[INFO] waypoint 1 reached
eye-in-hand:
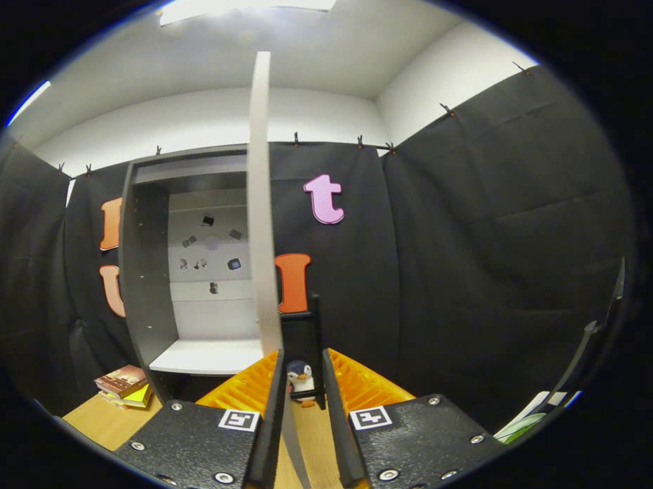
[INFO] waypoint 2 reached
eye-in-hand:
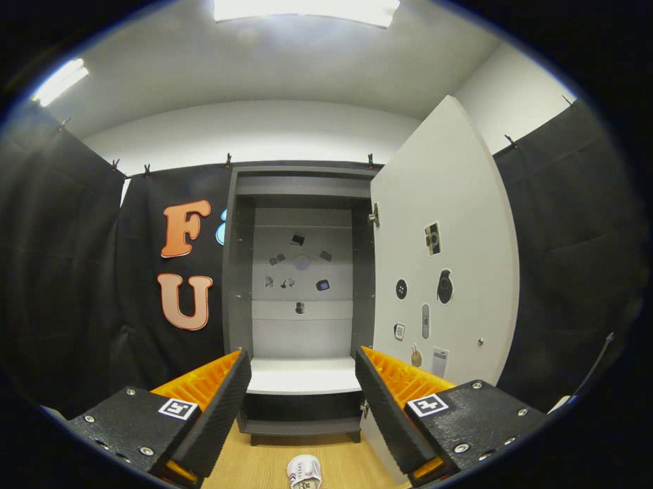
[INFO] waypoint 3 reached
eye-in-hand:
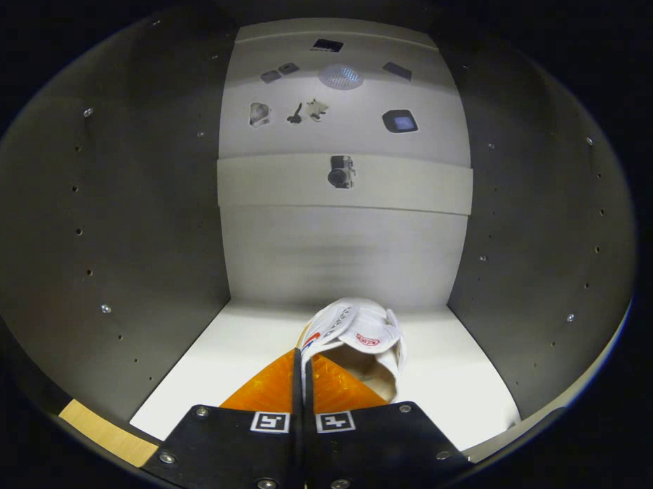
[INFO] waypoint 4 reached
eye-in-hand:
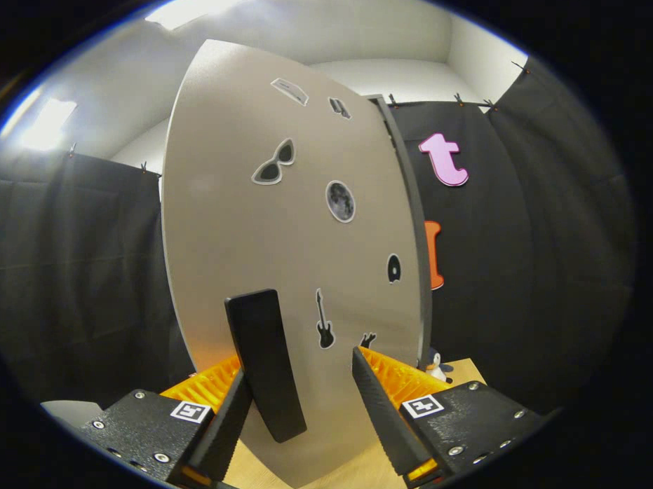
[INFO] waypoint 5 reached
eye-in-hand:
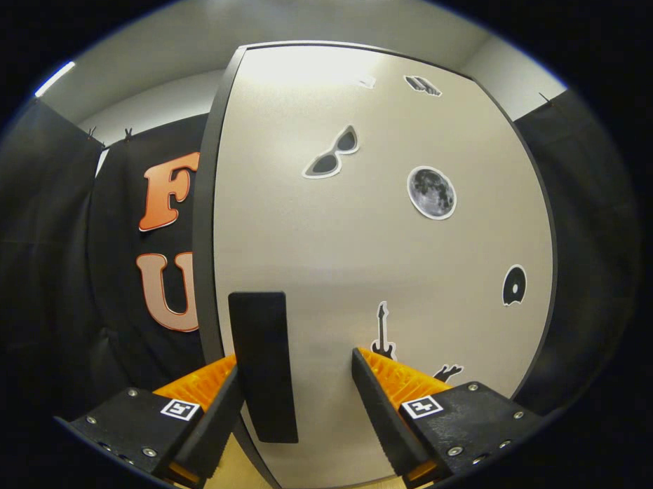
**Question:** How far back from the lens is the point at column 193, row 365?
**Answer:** 578 millimeters.

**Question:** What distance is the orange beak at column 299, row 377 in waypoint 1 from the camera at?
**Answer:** 673 millimeters.

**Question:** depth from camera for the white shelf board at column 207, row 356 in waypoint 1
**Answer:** 495 millimeters.

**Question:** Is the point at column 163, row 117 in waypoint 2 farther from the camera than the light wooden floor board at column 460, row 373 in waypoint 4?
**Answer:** Yes.

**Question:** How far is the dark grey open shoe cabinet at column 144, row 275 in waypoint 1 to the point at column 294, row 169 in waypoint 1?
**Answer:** 906 millimeters.

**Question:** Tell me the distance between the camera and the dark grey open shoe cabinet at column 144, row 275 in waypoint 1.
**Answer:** 475 millimeters.

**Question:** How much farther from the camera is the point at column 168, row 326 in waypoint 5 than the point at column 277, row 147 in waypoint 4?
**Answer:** 405 millimeters.

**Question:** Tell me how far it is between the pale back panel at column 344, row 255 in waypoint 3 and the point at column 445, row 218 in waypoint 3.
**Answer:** 149 millimeters.

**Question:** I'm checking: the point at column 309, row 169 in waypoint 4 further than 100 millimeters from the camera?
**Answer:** Yes.

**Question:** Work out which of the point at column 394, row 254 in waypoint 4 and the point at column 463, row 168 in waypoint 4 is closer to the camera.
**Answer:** The point at column 394, row 254 in waypoint 4.

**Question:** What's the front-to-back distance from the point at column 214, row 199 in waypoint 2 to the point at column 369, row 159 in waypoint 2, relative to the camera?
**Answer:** 204 millimeters.

